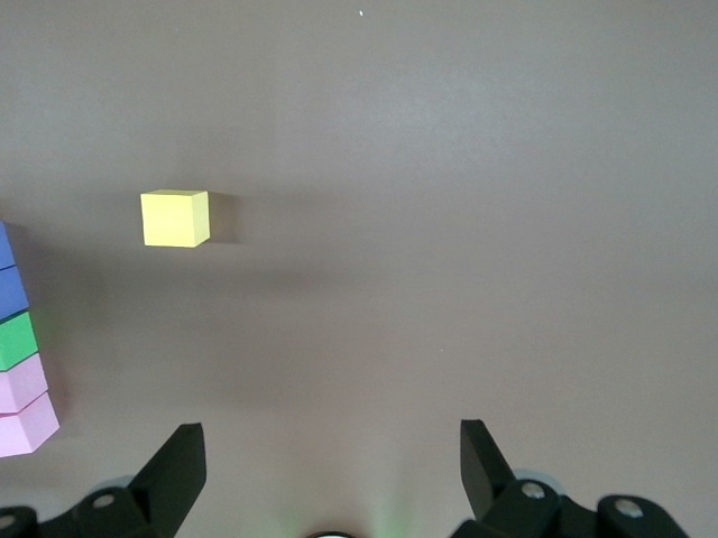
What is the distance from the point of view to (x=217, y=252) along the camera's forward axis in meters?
0.586

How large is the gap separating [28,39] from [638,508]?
2.307ft

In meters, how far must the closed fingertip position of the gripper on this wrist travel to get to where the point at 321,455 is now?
0.562

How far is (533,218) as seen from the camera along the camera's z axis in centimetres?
58.1

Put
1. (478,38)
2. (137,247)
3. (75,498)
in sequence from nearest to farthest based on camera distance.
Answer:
(478,38), (137,247), (75,498)

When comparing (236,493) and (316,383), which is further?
(236,493)

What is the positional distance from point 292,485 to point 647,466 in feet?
1.873

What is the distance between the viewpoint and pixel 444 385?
0.645 meters

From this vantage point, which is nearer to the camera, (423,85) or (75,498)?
(423,85)

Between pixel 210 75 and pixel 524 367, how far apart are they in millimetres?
583

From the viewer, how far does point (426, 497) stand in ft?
2.290

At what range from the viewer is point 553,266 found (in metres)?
0.599

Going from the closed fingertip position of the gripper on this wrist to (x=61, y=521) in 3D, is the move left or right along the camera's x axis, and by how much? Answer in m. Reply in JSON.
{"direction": "left", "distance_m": 0.061}

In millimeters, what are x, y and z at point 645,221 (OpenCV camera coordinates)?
(386, -67, 584)

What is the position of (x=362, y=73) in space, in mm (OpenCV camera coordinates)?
(2, -242, 530)

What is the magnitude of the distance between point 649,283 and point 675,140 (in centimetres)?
19.3

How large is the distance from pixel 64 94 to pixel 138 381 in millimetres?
397

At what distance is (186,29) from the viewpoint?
0.514 metres

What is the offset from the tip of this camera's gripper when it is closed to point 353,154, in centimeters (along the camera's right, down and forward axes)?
(0.1, -20.9, 39.2)

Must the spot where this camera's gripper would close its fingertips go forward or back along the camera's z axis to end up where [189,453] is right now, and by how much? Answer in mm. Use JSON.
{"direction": "back", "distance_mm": 29}

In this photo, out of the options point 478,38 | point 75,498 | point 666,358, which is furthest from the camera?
point 75,498

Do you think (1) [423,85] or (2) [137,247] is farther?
(2) [137,247]

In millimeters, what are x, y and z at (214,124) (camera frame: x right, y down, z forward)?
(-184, -184, 543)

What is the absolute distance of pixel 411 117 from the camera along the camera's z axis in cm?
54.4

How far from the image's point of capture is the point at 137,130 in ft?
1.782

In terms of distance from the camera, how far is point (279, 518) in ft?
2.314

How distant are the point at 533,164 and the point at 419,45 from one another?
20.8 cm
